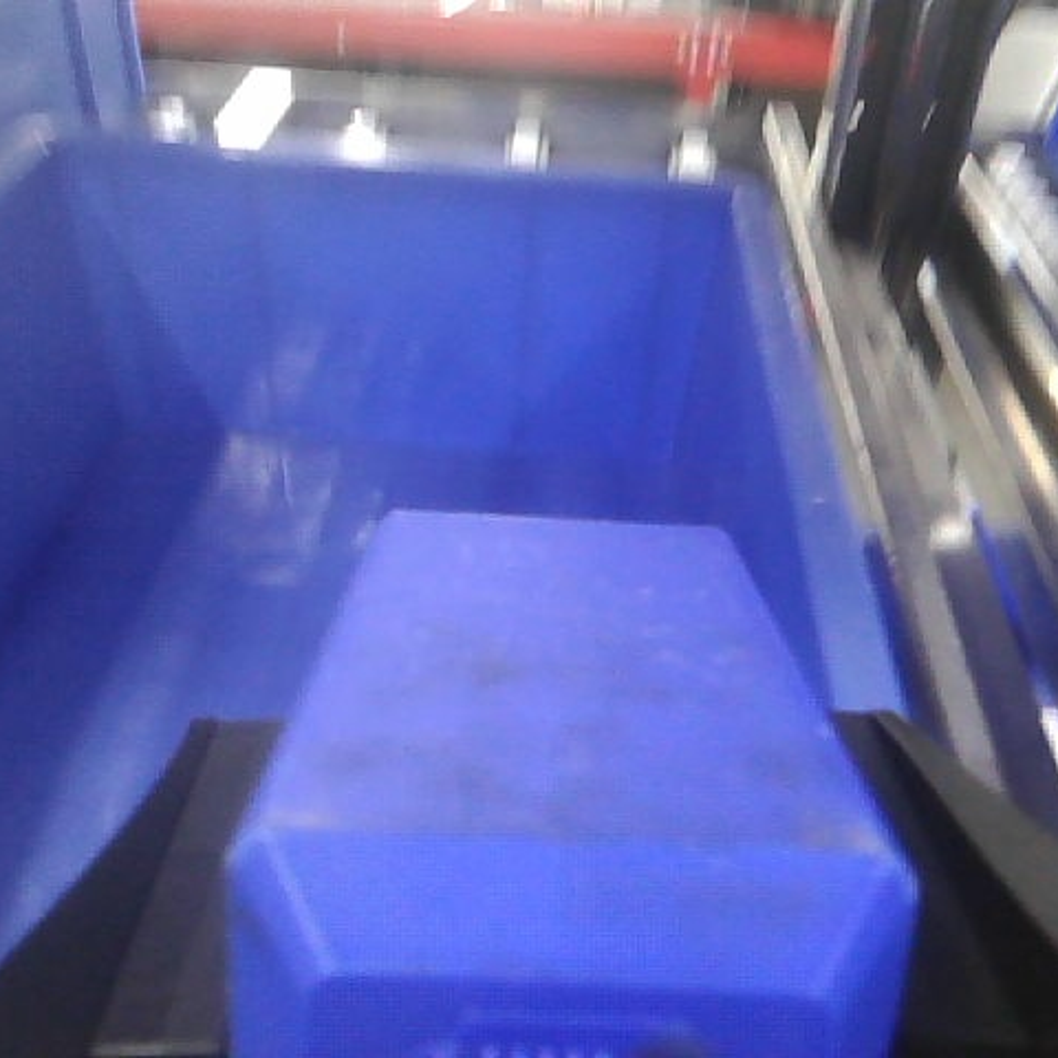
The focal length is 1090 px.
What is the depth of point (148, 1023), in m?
0.070
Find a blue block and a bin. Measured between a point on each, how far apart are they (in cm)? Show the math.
Blue block: pixel (565, 821), depth ≈ 7.4 cm
Bin: pixel (148, 375), depth ≈ 58.5 cm
Difference across the image ≈ 22.6 cm
Depth difference = 58.5 − 7.4 = 51.1 cm
Distance = √(difference across the image² + depth difference²) = √(22.6² + 51.1²) = 55.9 cm
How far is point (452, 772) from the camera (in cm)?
7.8
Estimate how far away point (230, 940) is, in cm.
7.0
